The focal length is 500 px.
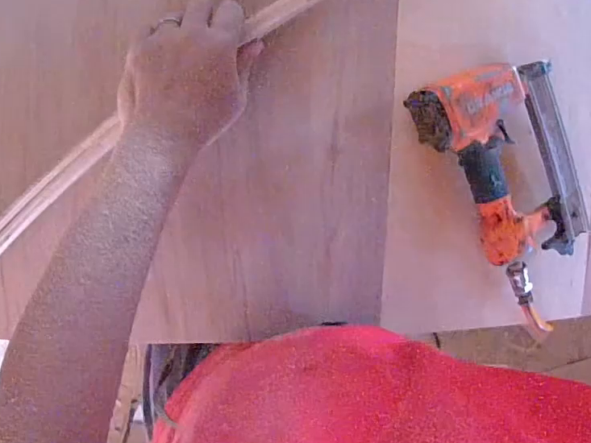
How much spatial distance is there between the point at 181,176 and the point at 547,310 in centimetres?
45.4

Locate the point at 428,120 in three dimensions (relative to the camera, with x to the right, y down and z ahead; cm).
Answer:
(11.9, -9.2, 43.2)

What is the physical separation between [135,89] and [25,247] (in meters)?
0.194

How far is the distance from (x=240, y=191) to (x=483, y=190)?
23.5 centimetres

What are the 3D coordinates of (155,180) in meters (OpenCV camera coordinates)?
(-0.099, -0.029, 0.339)

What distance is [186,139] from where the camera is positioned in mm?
365

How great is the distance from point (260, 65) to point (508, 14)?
278mm

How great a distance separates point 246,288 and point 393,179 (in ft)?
0.584

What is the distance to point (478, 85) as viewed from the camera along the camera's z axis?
1.356ft

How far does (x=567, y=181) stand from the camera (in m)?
0.481

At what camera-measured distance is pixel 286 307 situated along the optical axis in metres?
0.481

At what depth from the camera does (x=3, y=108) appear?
0.402m

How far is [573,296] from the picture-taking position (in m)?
0.539

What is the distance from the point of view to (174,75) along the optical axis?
364mm

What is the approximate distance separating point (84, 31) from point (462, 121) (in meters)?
0.353

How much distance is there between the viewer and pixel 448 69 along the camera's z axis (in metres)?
0.472

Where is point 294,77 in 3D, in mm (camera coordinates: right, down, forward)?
(-3, -135, 451)

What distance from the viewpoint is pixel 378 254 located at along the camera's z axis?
0.487 meters
